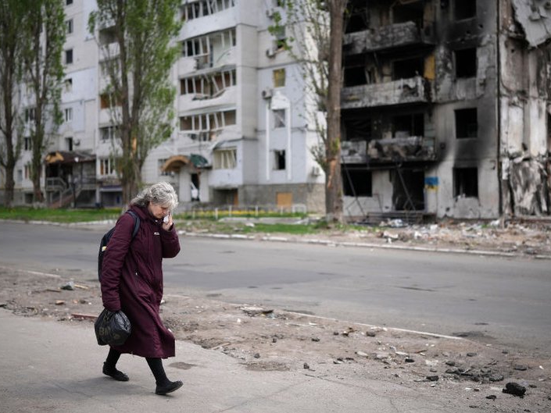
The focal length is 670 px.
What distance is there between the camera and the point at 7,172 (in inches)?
1927

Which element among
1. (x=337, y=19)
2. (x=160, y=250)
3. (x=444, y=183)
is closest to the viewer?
(x=160, y=250)

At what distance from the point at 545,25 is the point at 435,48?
5.72 meters

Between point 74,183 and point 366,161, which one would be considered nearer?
point 366,161

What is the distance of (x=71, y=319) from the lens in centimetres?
872

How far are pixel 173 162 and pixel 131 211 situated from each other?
48527 mm

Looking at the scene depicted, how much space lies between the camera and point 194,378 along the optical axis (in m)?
5.97

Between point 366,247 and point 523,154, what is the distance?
1710 centimetres

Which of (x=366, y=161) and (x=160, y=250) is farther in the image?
(x=366, y=161)

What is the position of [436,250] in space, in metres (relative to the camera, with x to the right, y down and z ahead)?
(4.89, 1.33, 20.56)

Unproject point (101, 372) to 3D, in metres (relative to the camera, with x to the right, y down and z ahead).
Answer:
(-1.58, 1.51, 6.07)

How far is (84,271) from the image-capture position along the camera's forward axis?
14.9 m

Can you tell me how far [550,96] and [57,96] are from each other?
3392 centimetres

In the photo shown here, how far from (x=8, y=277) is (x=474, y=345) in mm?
9141

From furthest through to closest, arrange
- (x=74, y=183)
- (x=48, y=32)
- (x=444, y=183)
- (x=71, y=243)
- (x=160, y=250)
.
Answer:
(x=74, y=183) → (x=48, y=32) → (x=444, y=183) → (x=71, y=243) → (x=160, y=250)

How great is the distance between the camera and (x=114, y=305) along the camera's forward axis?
5.34 metres

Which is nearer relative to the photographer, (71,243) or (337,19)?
(71,243)

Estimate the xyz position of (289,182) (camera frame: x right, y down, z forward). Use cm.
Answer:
(100, -174, 4820)

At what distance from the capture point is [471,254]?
19.7 m

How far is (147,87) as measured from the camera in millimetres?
36423

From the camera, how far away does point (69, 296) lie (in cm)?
1066

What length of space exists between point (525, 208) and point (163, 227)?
3274cm

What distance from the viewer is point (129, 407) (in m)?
5.06
